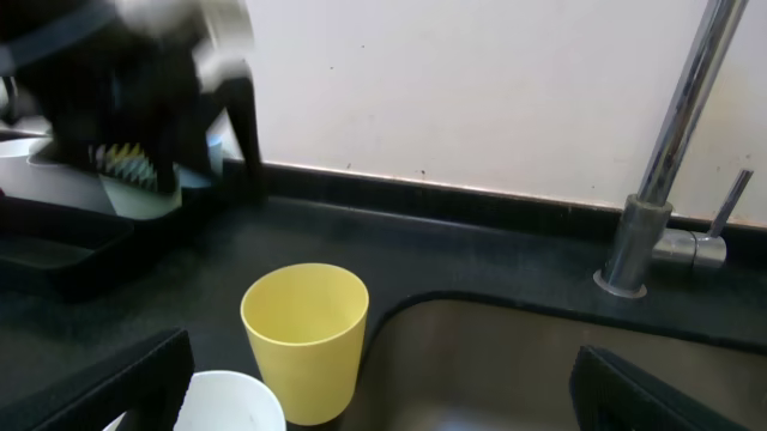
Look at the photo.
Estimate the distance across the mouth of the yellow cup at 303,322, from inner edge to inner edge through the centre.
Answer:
Approx. 66 millimeters
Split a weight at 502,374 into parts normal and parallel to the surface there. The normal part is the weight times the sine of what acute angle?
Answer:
Approx. 88 deg
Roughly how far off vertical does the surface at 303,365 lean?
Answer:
Approx. 4 deg
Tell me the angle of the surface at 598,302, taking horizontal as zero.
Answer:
Approx. 0 deg
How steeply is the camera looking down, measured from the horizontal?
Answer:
Approx. 28 deg
